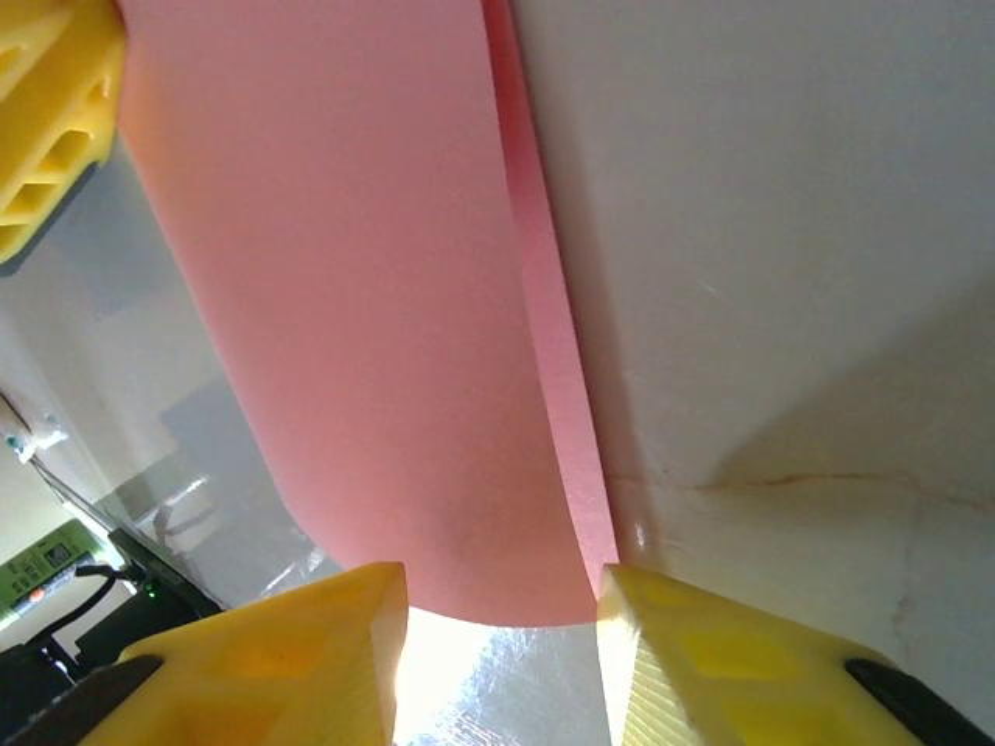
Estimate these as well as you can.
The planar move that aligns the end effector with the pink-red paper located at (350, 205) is 2.3 centimeters left and 5.4 centimeters up.
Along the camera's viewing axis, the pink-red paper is 9.0 centimeters out.
